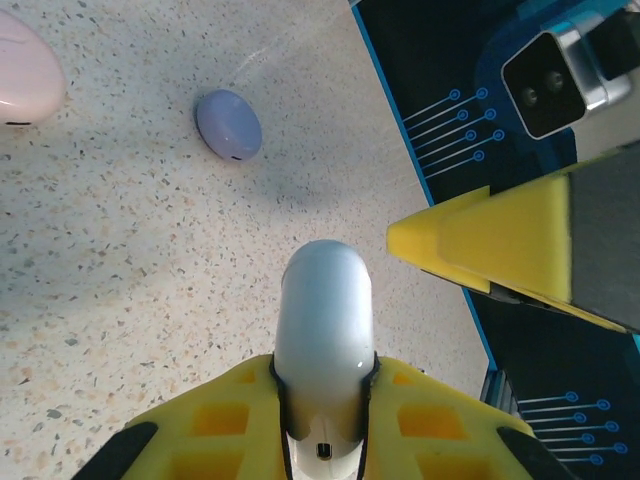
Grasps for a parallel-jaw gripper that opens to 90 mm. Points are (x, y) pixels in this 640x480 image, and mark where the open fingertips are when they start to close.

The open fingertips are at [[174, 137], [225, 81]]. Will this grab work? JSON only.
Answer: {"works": false, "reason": "slips"}

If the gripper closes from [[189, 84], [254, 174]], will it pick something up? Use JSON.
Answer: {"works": true}

